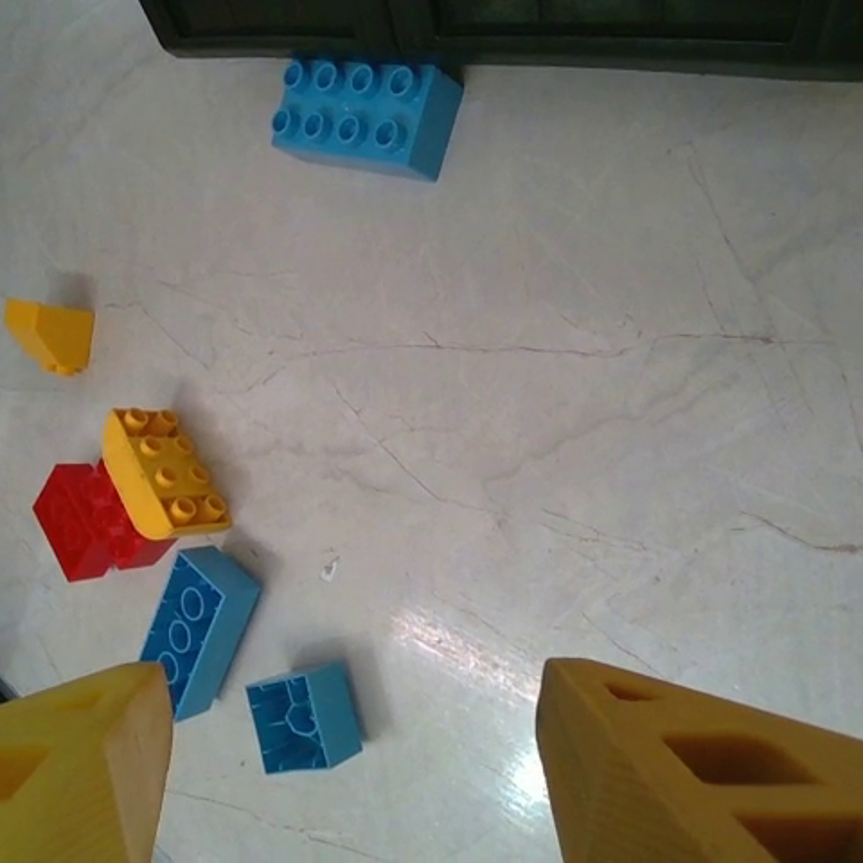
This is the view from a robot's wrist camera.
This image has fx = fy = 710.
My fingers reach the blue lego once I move 0.7 cm to the right, 6.5 cm up and 18.9 cm forward.
